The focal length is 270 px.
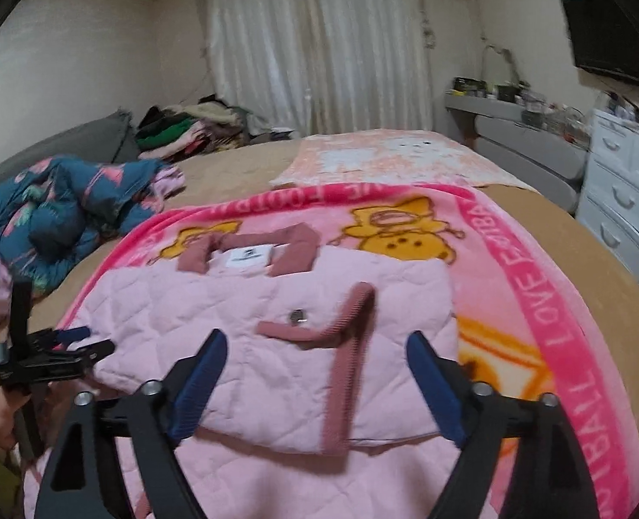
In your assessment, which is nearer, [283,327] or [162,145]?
[283,327]

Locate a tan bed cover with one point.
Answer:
(549, 223)

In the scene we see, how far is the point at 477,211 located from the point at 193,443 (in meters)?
0.561

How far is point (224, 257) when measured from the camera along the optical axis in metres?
0.425

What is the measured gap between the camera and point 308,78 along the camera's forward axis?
208.4 cm

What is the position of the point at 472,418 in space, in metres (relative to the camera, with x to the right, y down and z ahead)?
(0.047, 0.048, 0.061)

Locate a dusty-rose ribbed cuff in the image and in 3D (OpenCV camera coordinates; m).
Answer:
[347, 361], at (0.020, 0.072, 0.177)

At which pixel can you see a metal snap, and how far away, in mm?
(298, 316), 223 mm

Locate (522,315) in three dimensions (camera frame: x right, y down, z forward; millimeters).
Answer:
(251, 67, 252)

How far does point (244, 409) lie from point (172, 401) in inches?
4.49

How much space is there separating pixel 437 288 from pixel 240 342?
0.195 meters

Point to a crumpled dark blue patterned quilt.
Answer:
[59,210]

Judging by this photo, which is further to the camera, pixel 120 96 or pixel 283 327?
pixel 120 96

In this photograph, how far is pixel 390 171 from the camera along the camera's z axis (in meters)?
0.746

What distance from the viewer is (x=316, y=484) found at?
0.449 ft

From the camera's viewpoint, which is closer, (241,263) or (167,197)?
(241,263)

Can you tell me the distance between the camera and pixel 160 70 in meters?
1.992

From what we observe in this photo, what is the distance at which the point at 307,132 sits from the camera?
7.788 ft

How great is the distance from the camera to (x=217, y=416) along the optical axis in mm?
160

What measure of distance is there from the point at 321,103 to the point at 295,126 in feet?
1.159

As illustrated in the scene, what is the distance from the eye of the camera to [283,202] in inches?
22.79
